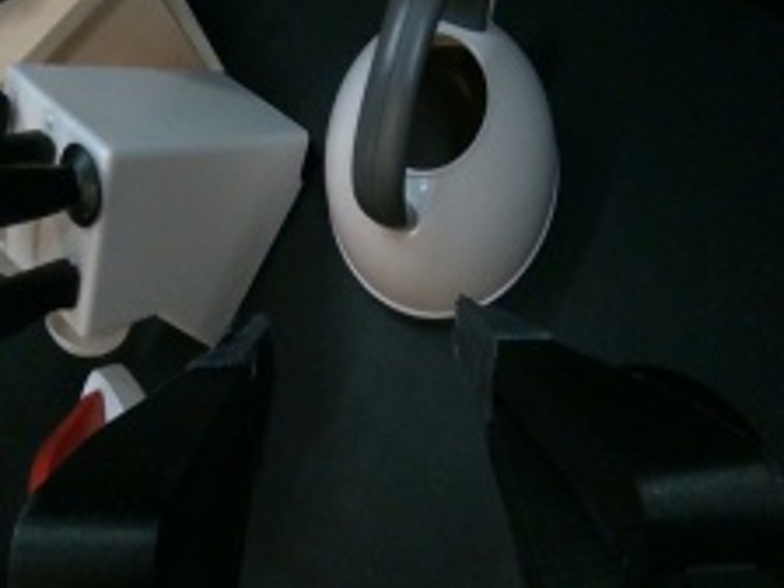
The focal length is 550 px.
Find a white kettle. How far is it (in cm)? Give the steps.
Location: (442, 169)
Opposite edges: (330, 133), (544, 97)
Apparent span = sqrt((544 - 330)^2 + (133 - 97)^2) = 217 px
True span ≈ 10.3 cm
Distance = focal length * true span / apparent span = 550 * 10.3 / 217 = 26.1 cm
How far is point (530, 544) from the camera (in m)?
0.108
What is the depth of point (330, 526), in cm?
28.6
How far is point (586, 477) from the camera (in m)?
0.085
